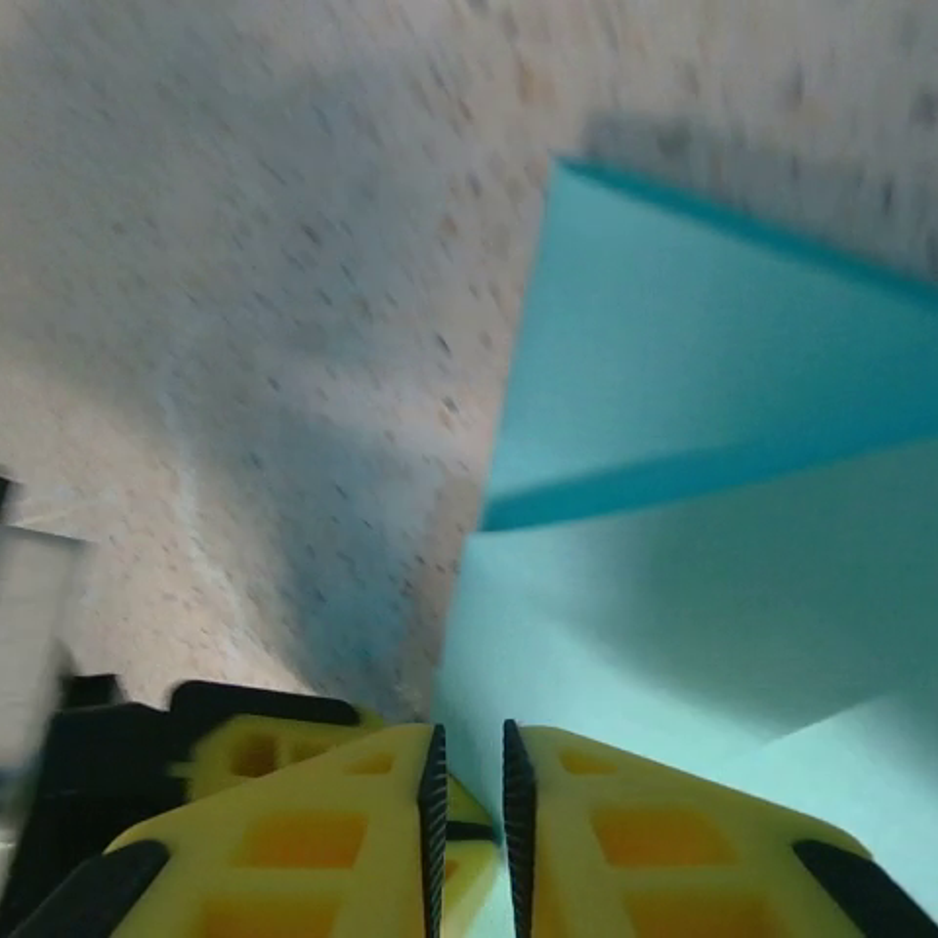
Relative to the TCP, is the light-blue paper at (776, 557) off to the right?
Yes.
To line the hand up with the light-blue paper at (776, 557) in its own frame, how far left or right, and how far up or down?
Move 37 millimeters right and 22 millimeters up.
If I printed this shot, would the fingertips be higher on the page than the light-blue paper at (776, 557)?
No.
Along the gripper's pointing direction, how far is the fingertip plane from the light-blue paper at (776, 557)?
Around 12 millimeters to go.
